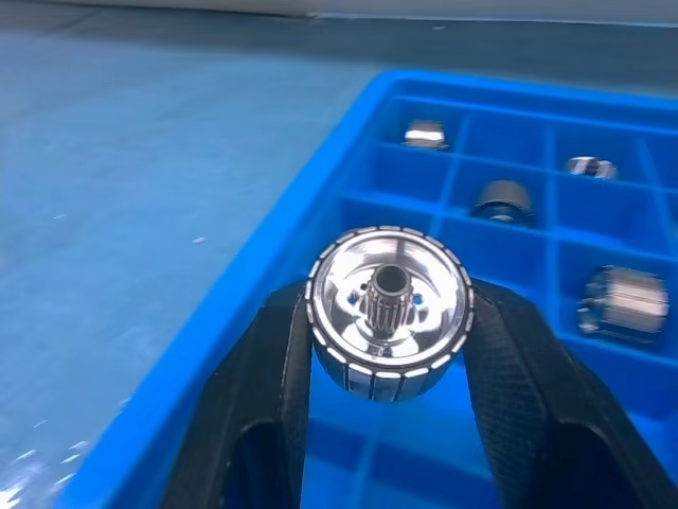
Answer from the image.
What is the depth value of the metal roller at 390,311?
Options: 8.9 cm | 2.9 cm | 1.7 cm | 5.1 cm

8.9 cm

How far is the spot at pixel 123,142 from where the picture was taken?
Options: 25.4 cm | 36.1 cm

36.1 cm

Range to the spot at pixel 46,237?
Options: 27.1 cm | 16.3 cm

27.1 cm

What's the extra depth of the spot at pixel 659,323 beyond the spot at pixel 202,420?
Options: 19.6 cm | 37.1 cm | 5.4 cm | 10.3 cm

10.3 cm

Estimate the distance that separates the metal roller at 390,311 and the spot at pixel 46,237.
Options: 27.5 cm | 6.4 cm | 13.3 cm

27.5 cm

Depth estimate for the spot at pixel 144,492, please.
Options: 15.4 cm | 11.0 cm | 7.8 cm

11.0 cm

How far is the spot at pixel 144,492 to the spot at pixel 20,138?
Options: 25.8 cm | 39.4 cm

39.4 cm

